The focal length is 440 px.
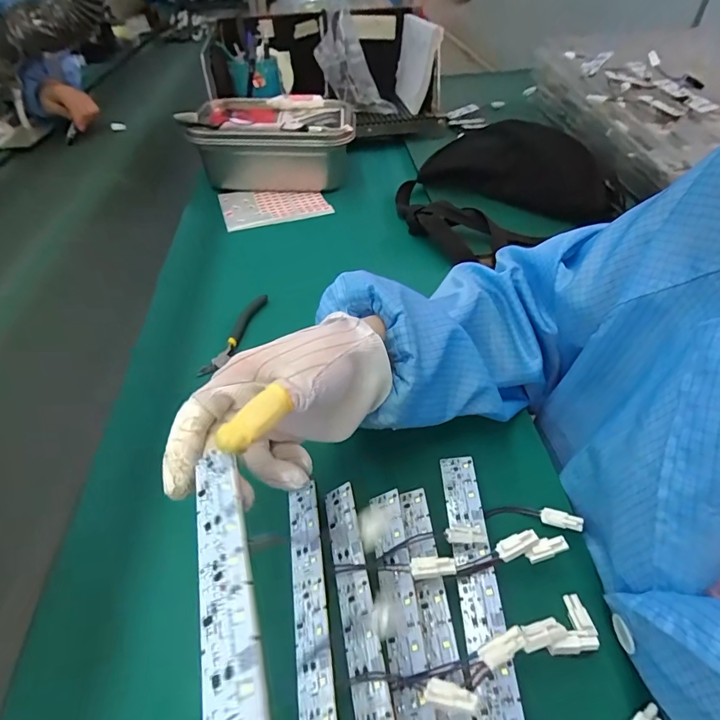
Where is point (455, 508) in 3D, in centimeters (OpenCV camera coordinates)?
(6.8, 10.6, 31.3)

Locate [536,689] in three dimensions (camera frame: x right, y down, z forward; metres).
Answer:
(0.096, 0.179, 0.240)

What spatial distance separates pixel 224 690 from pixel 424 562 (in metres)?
0.143

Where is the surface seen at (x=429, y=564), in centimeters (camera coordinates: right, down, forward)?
(4.1, 12.1, 26.1)

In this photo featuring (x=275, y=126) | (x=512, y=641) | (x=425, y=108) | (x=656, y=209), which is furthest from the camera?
(x=425, y=108)

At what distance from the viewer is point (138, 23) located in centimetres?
186.1

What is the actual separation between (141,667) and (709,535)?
333 millimetres

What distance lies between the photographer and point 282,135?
0.623m

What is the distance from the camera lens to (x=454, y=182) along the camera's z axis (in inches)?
25.16

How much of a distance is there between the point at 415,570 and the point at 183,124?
65.3cm

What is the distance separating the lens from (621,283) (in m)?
0.292

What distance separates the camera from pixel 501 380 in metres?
0.365

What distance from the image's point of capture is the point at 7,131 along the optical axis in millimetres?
934

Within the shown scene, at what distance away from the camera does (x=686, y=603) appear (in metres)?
0.188

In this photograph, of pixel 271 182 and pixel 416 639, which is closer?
pixel 416 639

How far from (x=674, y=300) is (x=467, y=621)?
8.95 inches

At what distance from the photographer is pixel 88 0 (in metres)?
0.807

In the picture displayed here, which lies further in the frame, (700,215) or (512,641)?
(700,215)

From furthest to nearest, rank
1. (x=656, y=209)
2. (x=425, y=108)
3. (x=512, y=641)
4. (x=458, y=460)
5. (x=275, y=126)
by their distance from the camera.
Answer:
1. (x=425, y=108)
2. (x=275, y=126)
3. (x=458, y=460)
4. (x=656, y=209)
5. (x=512, y=641)

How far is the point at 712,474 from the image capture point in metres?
0.186

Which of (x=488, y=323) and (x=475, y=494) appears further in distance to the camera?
(x=488, y=323)

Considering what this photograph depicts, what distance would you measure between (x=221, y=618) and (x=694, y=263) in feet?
0.969

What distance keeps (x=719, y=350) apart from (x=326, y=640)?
0.806 ft
